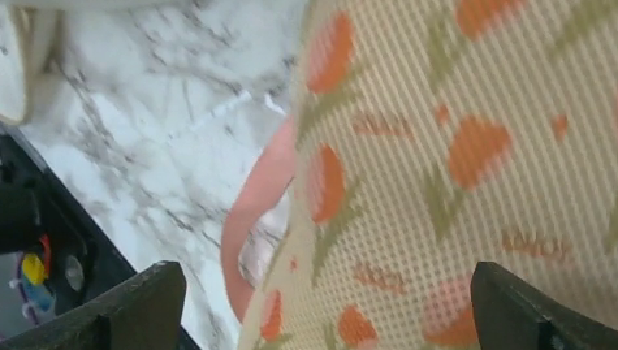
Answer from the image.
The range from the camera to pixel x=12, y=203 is 49.4 centimeters.
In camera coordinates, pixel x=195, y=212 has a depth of 36.2 centimeters.
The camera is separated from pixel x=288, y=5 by 28.7 centimeters.
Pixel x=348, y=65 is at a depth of 19.6 centimeters.
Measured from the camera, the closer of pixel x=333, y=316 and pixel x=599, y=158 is pixel x=599, y=158.
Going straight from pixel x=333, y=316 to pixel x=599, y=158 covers 11.4 centimeters.
